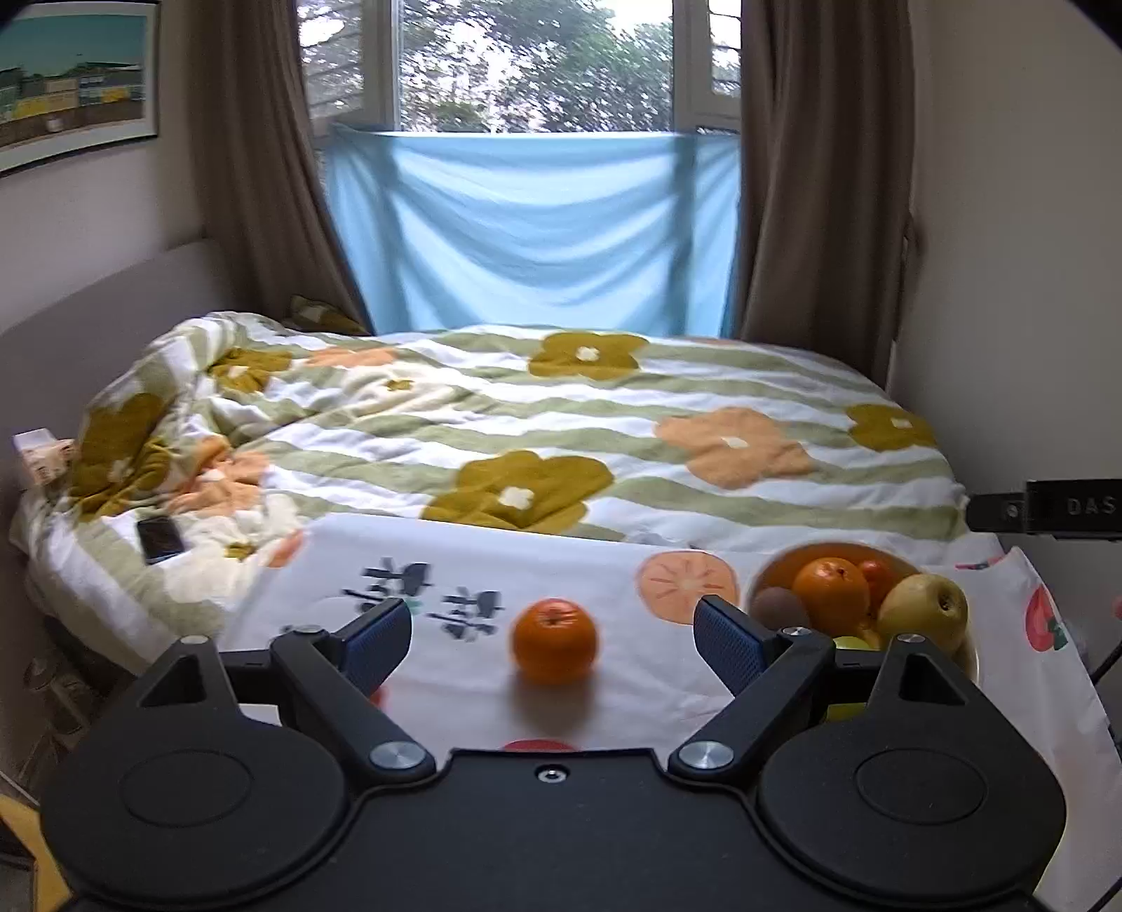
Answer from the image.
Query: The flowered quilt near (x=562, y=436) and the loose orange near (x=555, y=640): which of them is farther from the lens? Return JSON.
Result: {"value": "flowered quilt"}
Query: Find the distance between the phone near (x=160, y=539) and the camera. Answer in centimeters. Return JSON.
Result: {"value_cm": 71.7}
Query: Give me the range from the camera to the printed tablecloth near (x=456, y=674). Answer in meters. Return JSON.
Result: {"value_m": 0.338}
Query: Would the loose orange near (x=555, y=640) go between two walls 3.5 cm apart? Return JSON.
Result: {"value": false}
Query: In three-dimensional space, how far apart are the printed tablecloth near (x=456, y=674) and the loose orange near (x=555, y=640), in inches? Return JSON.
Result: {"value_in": 3.1}
